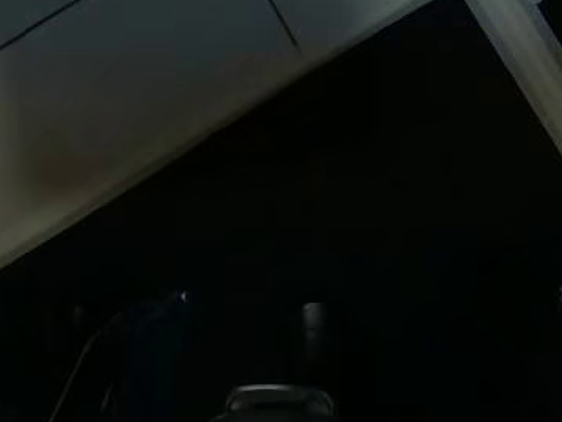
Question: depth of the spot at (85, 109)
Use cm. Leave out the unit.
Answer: 71.6

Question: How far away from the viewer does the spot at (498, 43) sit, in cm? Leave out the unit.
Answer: 65.5

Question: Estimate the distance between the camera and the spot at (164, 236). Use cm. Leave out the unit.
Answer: 70.7

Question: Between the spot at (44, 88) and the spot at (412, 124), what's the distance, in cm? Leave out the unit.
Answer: 40.7

